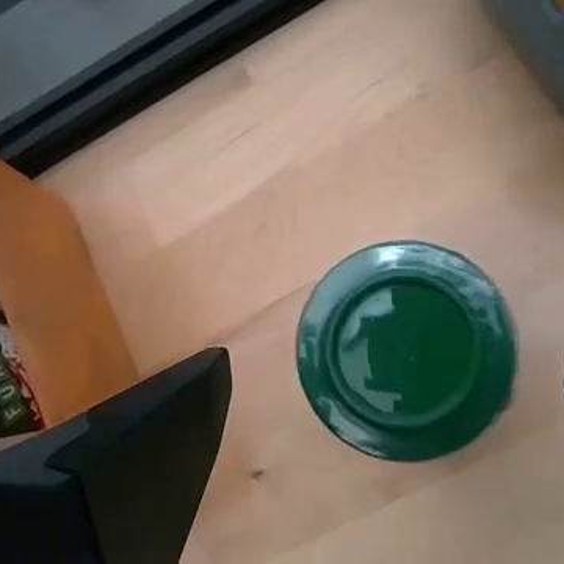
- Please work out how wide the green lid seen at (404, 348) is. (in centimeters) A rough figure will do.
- 4 centimetres
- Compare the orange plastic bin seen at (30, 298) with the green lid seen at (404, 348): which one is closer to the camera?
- the green lid
